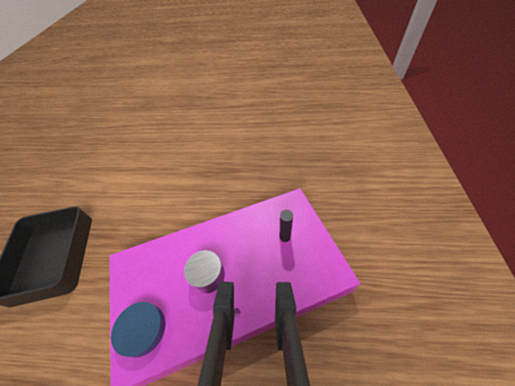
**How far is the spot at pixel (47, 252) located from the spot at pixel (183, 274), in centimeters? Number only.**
14.7

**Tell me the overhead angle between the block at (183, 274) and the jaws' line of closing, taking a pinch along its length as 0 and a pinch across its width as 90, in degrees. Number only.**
21

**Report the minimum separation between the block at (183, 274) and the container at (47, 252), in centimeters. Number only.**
3.8

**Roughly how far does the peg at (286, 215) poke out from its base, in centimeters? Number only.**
3.5

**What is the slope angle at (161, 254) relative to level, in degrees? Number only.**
0

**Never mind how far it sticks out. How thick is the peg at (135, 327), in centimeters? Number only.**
3.2

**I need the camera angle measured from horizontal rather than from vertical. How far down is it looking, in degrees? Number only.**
53

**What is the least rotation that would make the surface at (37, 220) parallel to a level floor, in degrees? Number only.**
90

